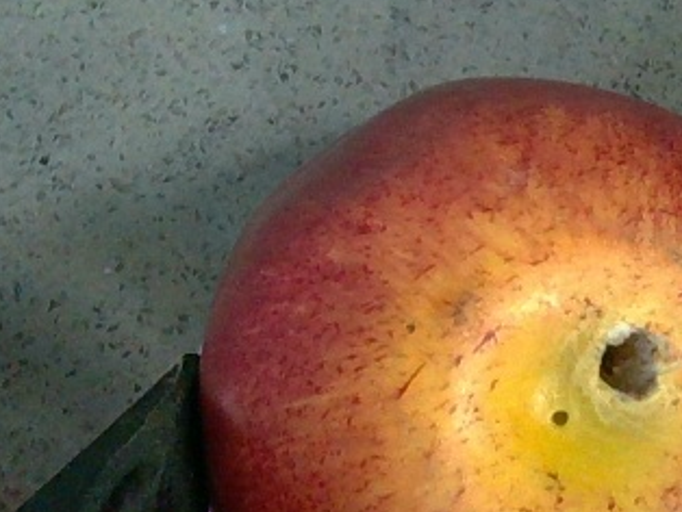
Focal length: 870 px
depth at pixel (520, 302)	7.6 cm
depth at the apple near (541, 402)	7.5 cm
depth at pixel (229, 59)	22.4 cm
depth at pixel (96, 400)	19.0 cm
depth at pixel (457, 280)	7.7 cm
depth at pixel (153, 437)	8.6 cm
